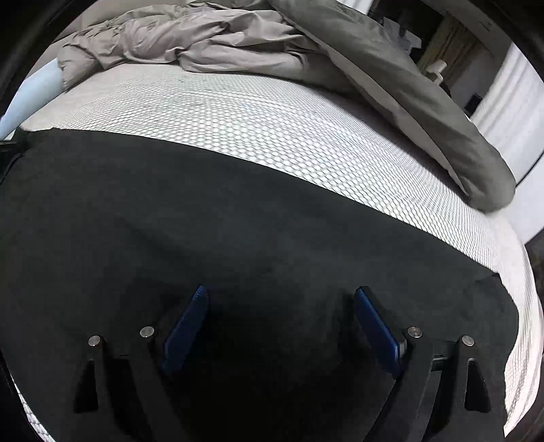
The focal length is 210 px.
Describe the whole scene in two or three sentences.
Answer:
A large piece of black fabric is spread over a white, textured bed-like surface. Crumpled grey bedding lies along the far edge, with smoother grey fabric towards the right. Dark gripper fingers with blue tips reach in from the bottom of the view.
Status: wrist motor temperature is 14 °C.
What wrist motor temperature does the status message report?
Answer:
The wrist motor temperature is 14 °C.
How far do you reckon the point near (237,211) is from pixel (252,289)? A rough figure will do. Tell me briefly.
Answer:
Roughly 56mm.
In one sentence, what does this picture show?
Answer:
It shows a gripper with blue-tipped fingers over black fabric laid on a white textured surface, with grey bedding behind it.
